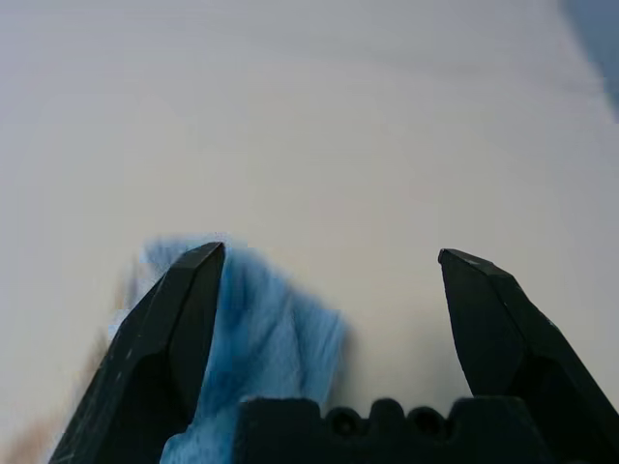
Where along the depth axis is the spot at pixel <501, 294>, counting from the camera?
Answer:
9.2 centimeters
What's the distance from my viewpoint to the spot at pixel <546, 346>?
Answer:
7.9 centimeters
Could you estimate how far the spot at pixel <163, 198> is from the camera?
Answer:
22.9 centimeters
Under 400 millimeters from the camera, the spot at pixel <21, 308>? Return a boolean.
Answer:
true
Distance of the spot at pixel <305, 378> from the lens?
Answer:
16.9 centimeters
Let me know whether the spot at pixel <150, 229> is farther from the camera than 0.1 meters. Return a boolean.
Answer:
true
